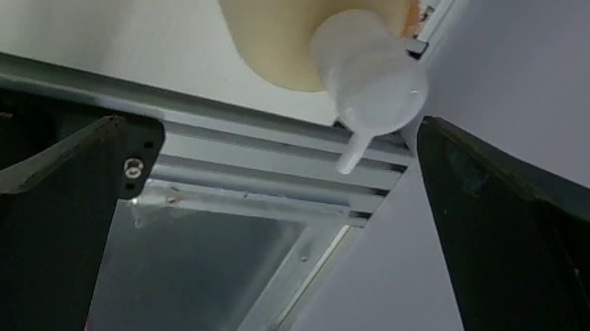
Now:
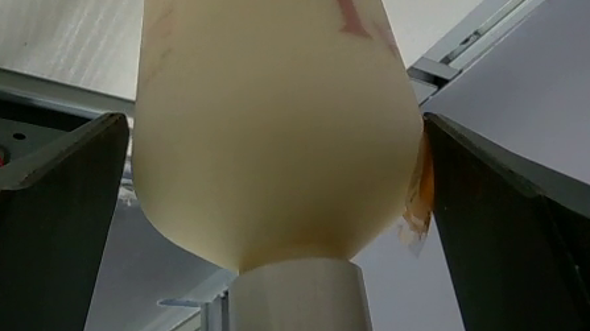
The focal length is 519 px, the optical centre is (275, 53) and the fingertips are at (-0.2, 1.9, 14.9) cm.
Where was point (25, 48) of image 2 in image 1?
[100, 49]
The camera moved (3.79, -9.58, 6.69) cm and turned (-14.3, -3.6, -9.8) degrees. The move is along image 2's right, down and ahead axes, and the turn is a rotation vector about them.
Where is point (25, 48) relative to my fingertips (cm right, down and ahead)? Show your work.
Match in image 1: (100, 49)
Lens distortion: small
Without the rotation = (100, 49) rotated by (14.3, 3.6, 9.8) degrees = (144, -110)
Parallax in y = -110 - 48 = -158 px
Pixels from centre = -110 - 53 = -163 px
Depth = (focal length · move down - pixels from centre · move ahead) / parallax = (519 · (-9.58) - (-163) · 6.69) / (-158) = (-4972.02 - (-1090.47)) / (-158) = -3881.55 / (-158) = 24.6 cm
Right of the camera ≈ -12.0 cm
Down from the camera ≈ -0.2 cm
Offset = (right, down, depth) - fingertips = (-12.0, -0.2, 24.6) - (-0.2, 1.9, 14.9) = (-11.8, -2.1, 9.7) cm
Is that point where the fingertips would close? no
